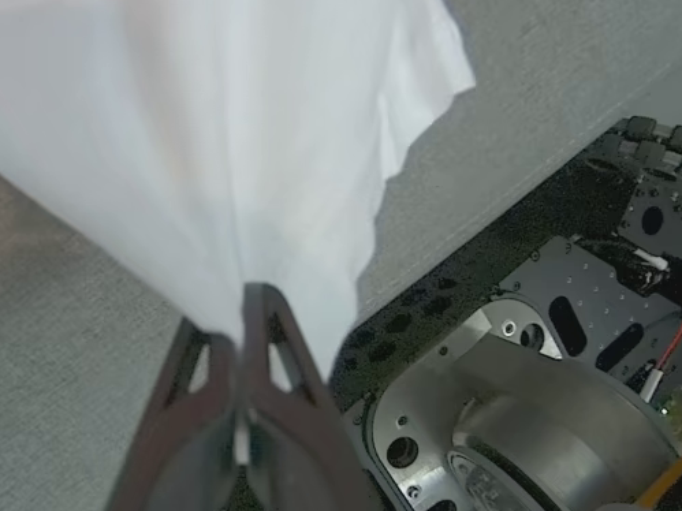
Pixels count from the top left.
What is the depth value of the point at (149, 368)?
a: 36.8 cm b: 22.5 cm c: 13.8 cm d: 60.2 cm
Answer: b
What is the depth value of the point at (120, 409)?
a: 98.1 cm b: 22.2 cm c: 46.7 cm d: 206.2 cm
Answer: b
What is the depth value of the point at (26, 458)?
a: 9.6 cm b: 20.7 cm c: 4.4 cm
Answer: b
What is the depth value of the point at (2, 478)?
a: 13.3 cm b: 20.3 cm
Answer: b
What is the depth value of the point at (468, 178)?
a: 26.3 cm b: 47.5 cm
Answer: a
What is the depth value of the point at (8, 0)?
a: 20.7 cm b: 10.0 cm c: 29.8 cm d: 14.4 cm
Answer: d
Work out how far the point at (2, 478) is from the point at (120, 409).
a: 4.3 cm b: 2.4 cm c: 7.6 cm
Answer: a
